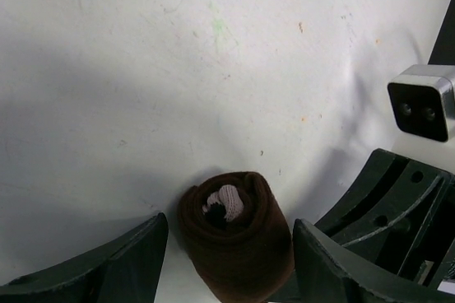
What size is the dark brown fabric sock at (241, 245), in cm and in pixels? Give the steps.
Actual span ~ 6.6 cm
Endpoints: (208, 179), (267, 297)
Span in the image = sqrt((267 - 208)**2 + (297 - 179)**2) = 132 px
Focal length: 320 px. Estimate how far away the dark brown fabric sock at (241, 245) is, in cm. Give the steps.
Distance from the camera = focal length * actual span / span in the image = 320 * 6.6 / 132 = 16.0 cm
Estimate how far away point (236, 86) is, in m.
0.162
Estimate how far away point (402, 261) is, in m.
0.190
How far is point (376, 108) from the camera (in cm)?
29.2
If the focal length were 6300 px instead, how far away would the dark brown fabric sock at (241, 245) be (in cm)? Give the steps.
Distance from the camera = focal length * actual span / span in the image = 6300 * 6.6 / 132 = 315.0 cm
